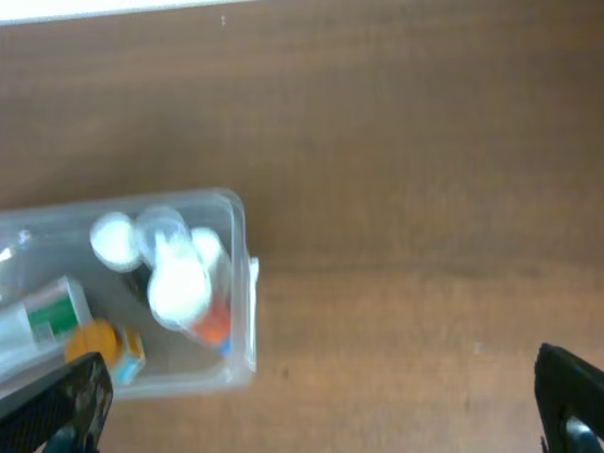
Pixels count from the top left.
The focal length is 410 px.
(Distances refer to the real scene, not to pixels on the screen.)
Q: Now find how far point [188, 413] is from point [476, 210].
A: About 306 millimeters, straight-line.
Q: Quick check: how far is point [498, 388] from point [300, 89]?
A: About 360 millimeters.
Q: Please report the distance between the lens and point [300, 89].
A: It's 473 millimeters away.
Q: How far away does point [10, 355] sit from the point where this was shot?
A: The depth is 332 millimeters.
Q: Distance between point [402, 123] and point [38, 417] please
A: Close to 422 millimeters.
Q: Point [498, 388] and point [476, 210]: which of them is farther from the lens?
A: It would be point [476, 210].
